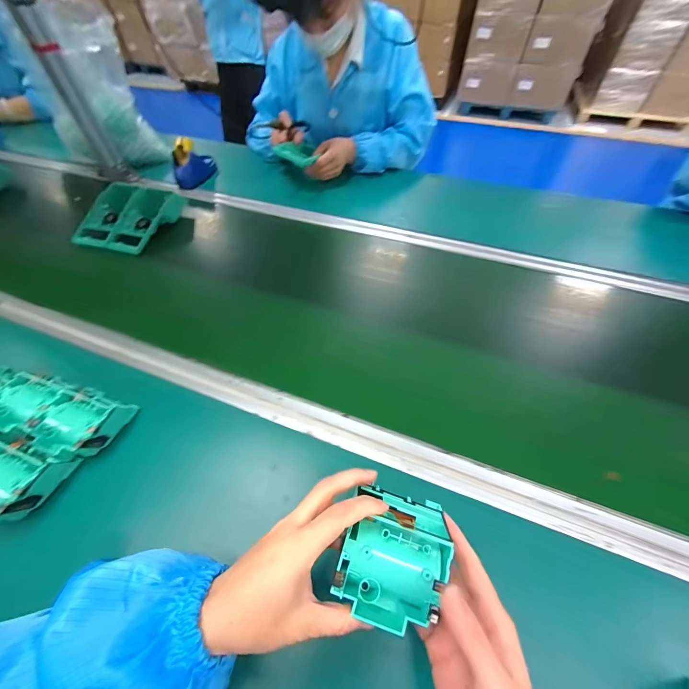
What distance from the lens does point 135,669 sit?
0.546 feet

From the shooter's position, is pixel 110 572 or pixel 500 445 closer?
pixel 110 572

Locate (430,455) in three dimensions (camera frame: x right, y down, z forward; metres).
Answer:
(0.103, 0.133, 0.365)

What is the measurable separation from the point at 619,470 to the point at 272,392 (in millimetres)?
637

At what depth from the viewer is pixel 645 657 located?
28.4 cm

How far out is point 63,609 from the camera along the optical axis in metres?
0.191

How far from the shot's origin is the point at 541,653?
0.322 m

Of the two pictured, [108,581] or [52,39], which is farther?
[52,39]

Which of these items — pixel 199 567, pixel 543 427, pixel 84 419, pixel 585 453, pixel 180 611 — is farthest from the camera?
pixel 543 427

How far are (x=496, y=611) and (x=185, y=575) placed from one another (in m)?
0.214

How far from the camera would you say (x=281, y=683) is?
285 mm

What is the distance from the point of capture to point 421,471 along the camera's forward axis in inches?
13.86

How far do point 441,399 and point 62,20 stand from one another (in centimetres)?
119.3

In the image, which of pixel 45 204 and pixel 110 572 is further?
pixel 45 204

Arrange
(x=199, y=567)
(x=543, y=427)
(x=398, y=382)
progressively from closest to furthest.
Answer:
(x=199, y=567), (x=543, y=427), (x=398, y=382)

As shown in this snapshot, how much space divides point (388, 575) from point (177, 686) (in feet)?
0.447

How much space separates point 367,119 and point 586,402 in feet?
4.672

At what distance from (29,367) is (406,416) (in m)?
0.817

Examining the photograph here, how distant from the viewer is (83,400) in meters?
0.370

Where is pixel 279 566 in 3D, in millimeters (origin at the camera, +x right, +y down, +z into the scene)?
(-42, 143, 197)

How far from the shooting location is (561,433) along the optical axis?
0.664 m

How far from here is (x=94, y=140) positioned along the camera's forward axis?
2.424ft

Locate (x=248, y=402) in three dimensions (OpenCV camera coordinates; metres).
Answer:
(-0.126, 0.077, 0.401)
